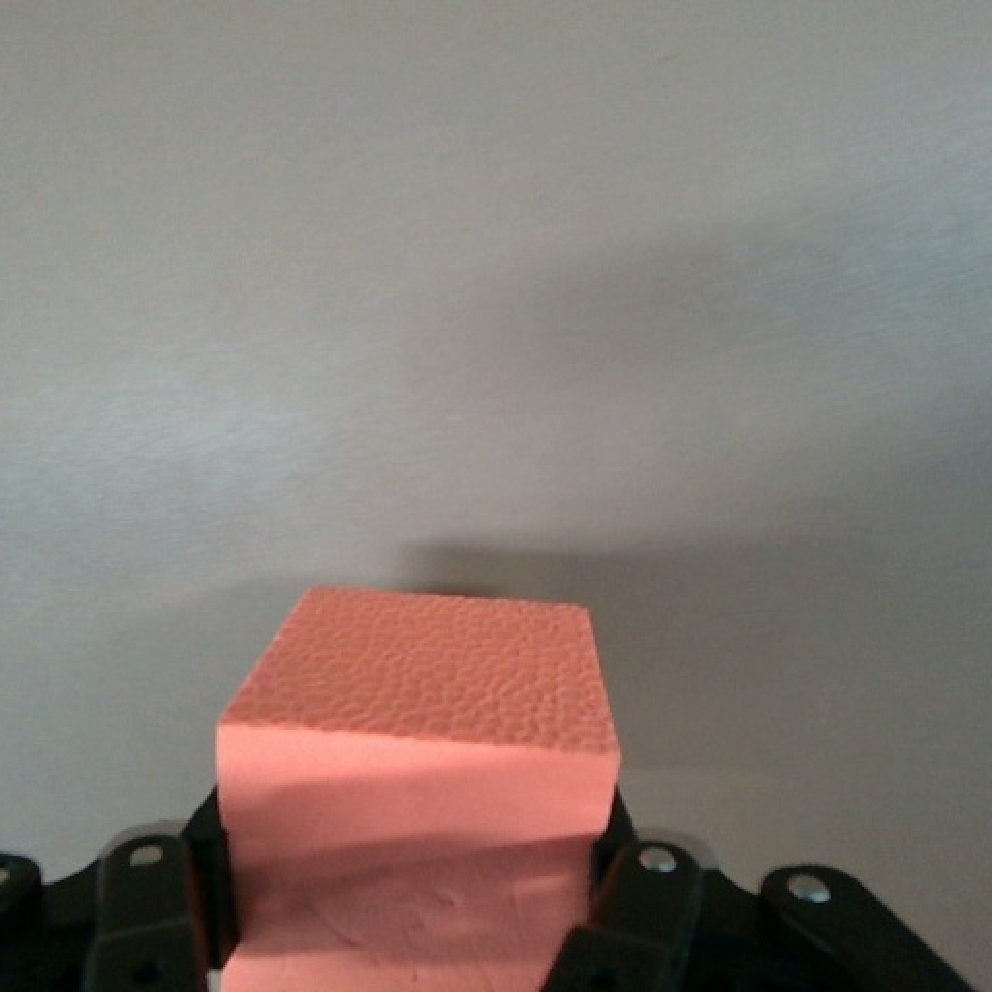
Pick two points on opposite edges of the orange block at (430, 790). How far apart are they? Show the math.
Actual span ≈ 5.9 cm
Edge pixels: (220, 790), (612, 790)
Span in pixels = 612 − 220 = 392 px
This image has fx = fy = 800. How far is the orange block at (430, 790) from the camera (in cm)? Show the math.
Depth = focal length × actual span / span in pixels = 800 × 5.9 / 392 = 12.0 cm
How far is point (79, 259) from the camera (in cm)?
20.8
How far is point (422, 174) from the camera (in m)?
0.199
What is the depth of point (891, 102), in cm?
18.9
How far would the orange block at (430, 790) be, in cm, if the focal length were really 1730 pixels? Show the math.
Depth = focal length × actual span / span in pixels = 1730 × 5.9 / 392 = 26.0 cm
